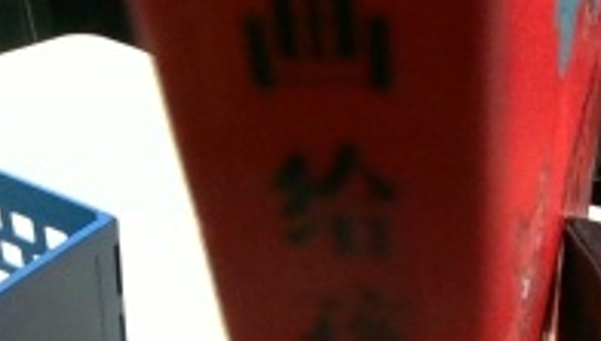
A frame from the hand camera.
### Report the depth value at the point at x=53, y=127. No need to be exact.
Roughly 50 centimetres

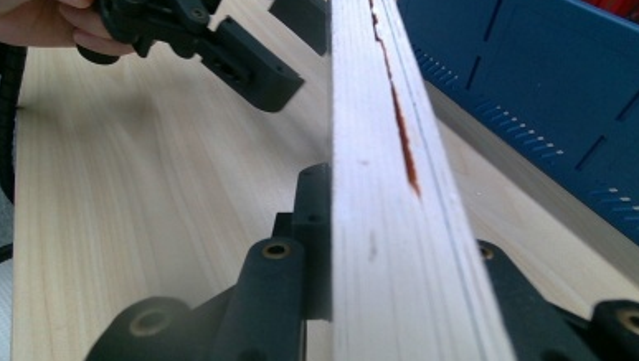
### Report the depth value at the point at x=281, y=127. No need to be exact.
Roughly 24 centimetres

